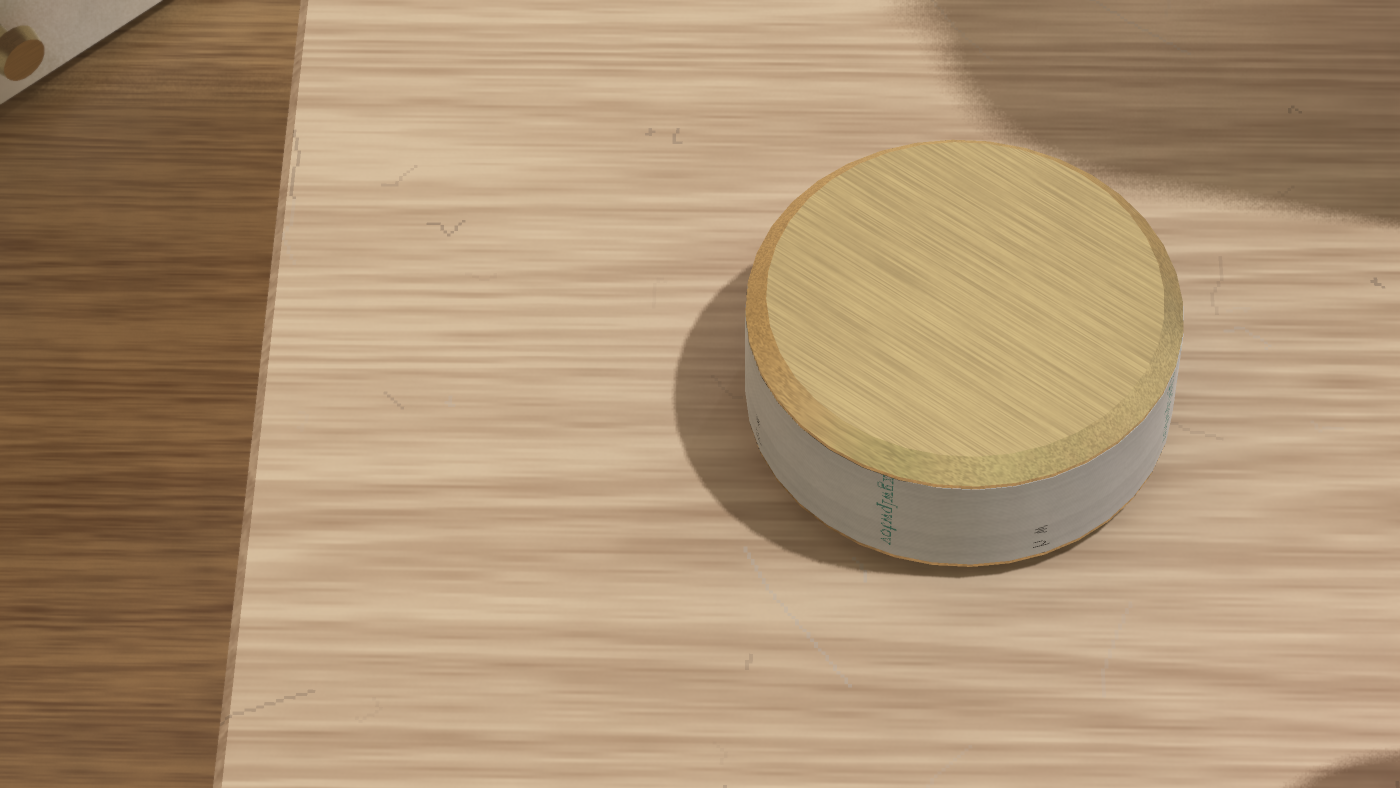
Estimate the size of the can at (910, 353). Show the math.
Real size: about 8.3 cm
Endpoints: (745, 353), (1180, 353)
Size in pixels = 1180 - 745 = 435 px
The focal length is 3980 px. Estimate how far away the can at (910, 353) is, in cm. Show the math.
Depth = focal length * real size / size in pixels = 3980 * 8.3 / 435 = 75.9 cm
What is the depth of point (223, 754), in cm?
75.1
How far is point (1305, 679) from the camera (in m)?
0.758
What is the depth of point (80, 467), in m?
1.846
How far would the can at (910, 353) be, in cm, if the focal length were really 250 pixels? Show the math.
Depth = focal length * real size / size in pixels = 250 * 8.3 / 435 = 4.8 cm
